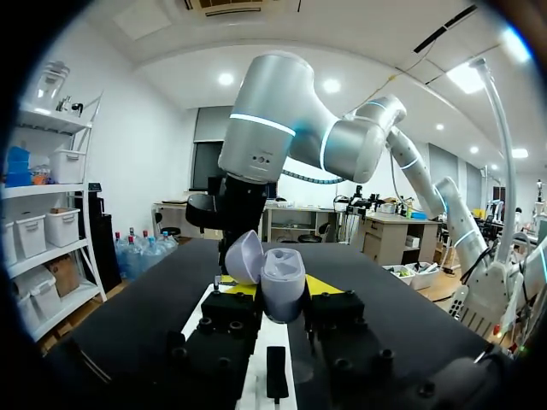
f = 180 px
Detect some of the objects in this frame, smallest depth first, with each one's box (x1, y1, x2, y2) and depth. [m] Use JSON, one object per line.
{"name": "white storage bin", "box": [406, 262, 440, 290], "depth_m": 1.265}
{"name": "white storage bin", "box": [383, 265, 415, 284], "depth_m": 1.290}
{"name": "black stool", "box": [298, 223, 330, 243], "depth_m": 2.005}
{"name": "black stool", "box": [155, 212, 181, 237], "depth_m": 2.034}

